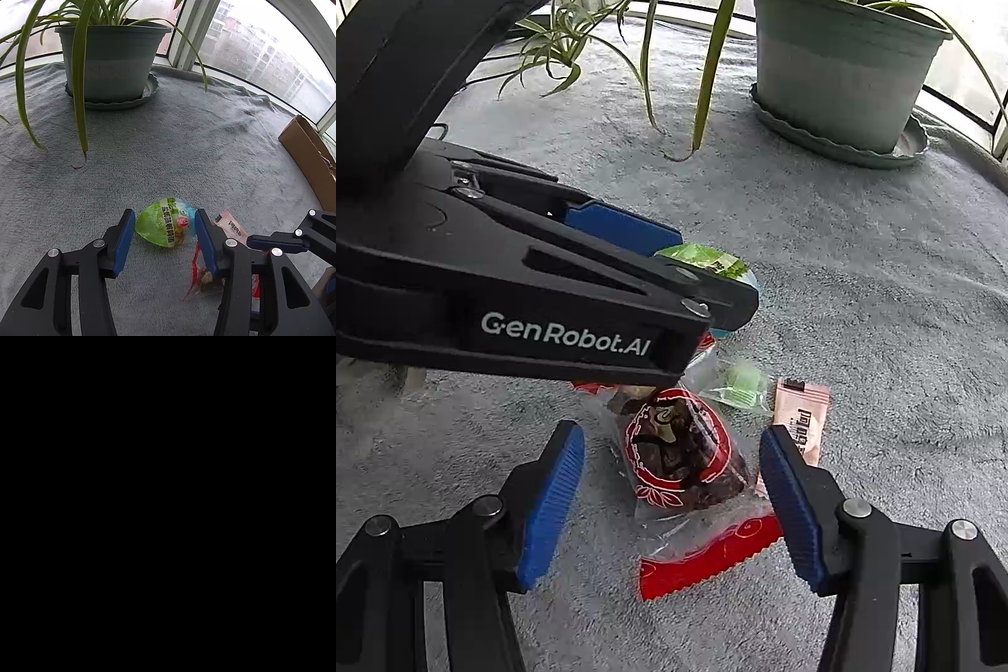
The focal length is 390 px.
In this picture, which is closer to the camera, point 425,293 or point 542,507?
point 425,293

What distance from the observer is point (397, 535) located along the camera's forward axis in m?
0.06

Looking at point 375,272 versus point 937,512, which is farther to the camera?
point 937,512

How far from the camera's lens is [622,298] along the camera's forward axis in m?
0.07

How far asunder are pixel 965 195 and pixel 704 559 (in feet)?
0.98

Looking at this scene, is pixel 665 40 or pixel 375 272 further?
pixel 665 40

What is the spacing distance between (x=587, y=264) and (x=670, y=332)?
0.02 meters

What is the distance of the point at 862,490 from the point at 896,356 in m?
0.06

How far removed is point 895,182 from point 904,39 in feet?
0.34

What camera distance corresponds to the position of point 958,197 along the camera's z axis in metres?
0.22

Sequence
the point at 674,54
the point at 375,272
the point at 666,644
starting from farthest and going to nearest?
the point at 674,54 → the point at 666,644 → the point at 375,272

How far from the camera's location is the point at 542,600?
0.11 meters

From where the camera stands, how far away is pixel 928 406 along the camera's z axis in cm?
13.9

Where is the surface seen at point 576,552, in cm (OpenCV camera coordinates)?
(-3.3, 7.6, 11.8)

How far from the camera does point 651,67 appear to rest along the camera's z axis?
0.33 meters

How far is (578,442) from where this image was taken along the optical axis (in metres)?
0.11

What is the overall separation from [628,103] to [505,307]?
0.29 m

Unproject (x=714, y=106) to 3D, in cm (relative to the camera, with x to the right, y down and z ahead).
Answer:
(3.5, -18.4, 27.3)

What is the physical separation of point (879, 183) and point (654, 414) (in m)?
0.22

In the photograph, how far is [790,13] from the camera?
162 mm

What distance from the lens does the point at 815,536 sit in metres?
0.07

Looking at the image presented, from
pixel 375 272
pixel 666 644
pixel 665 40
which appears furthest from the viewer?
pixel 665 40

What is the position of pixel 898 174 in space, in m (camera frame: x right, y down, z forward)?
(0.160, -0.113, 0.224)
